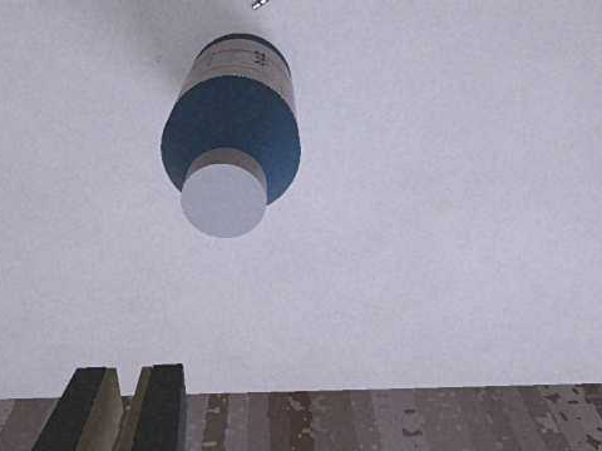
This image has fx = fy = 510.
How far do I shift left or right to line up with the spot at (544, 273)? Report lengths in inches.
9.3 in to the right.
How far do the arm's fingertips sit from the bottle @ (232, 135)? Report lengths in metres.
Approx. 0.104 m.
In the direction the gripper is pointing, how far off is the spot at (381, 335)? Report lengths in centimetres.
Approx. 24.0 cm.
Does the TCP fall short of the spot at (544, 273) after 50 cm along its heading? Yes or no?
No.
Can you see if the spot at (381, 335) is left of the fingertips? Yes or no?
No.
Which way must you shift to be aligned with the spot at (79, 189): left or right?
Left.
